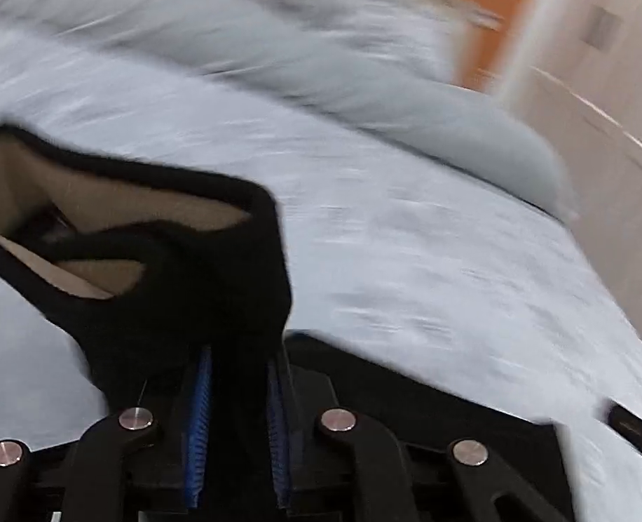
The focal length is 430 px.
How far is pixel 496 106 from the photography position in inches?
41.74

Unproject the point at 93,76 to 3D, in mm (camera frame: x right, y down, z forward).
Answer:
(-371, -308, 599)

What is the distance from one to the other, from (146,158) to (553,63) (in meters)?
2.288

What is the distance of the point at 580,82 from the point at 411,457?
90.57 inches

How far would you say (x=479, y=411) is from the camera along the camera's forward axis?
1.324ft

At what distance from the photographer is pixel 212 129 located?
618mm

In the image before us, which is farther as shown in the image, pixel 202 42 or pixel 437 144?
pixel 437 144

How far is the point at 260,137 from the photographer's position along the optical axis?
0.663m

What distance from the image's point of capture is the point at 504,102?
2.236 metres

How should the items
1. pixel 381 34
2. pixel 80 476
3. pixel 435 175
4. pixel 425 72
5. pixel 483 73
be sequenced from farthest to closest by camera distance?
pixel 483 73, pixel 425 72, pixel 381 34, pixel 435 175, pixel 80 476

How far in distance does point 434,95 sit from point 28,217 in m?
0.975

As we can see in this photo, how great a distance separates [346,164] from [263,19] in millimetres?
424

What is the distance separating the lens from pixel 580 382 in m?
0.539

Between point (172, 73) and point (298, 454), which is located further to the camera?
point (172, 73)

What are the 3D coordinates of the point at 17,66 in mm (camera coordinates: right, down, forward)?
(-489, -319, 525)

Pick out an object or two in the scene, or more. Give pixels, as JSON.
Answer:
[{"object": "black pants", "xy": [172, 273]}]

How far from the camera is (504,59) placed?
2.070 m

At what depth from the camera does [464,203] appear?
0.836 m
